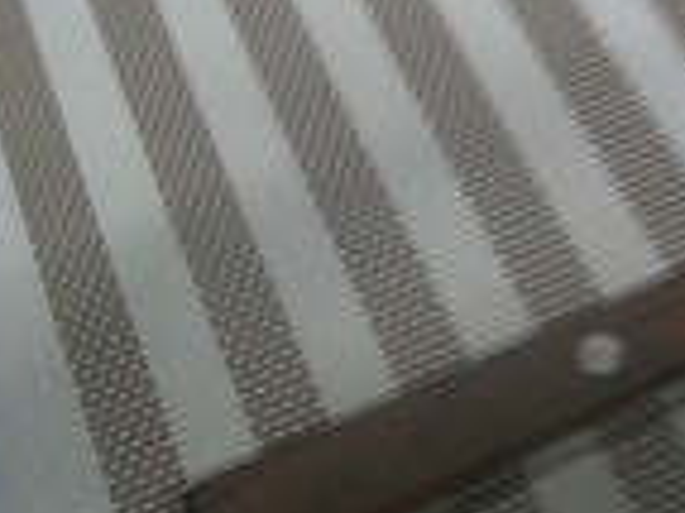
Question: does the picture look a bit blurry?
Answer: yes, it's fairly soft and out of focus.

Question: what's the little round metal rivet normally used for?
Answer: it's normally used to hold the parts of something firmly together.

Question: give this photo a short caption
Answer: brown wooden handle on a striped woven mat

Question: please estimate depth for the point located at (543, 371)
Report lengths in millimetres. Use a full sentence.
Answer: From where the picture was taken, the point located at (543, 371) is about 149 millimetres away.

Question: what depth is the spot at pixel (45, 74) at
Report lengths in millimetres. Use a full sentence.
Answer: From the viewpoint of this photo, the spot at pixel (45, 74) is 183 millimetres away.

